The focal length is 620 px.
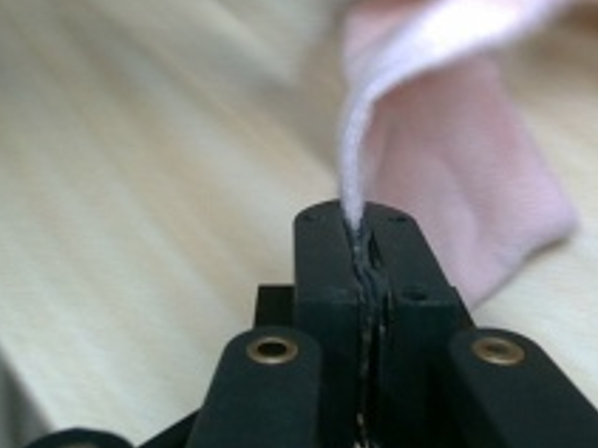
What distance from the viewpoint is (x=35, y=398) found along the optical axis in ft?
0.426

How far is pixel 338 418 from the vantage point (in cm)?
7.7

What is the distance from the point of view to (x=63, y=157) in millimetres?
155

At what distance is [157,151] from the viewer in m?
0.154

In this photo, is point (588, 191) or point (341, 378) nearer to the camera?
point (341, 378)

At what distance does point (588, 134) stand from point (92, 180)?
0.396 feet

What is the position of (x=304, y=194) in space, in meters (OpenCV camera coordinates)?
(0.001, -0.007, 0.145)

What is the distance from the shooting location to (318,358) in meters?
0.068

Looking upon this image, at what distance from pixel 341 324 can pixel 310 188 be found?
0.239 feet

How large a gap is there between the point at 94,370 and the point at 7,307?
0.088ft

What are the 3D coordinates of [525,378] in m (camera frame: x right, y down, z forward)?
(0.024, 0.016, 0.064)

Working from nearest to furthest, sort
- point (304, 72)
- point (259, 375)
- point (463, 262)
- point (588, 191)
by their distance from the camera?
point (259, 375)
point (463, 262)
point (588, 191)
point (304, 72)

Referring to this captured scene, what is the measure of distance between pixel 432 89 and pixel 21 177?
0.339 feet

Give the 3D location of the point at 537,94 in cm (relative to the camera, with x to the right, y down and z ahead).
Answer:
(5.9, -3.2, 15.2)

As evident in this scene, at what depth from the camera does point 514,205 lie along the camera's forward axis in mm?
127

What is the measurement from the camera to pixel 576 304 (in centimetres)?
13.0

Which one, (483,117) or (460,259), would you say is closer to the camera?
(460,259)

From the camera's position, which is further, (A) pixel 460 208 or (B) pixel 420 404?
(A) pixel 460 208

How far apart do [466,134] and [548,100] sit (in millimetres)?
30

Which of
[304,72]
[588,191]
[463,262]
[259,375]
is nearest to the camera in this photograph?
[259,375]

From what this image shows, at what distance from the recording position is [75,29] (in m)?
0.174

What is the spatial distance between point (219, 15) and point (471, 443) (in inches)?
5.58

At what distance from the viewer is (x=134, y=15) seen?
174mm
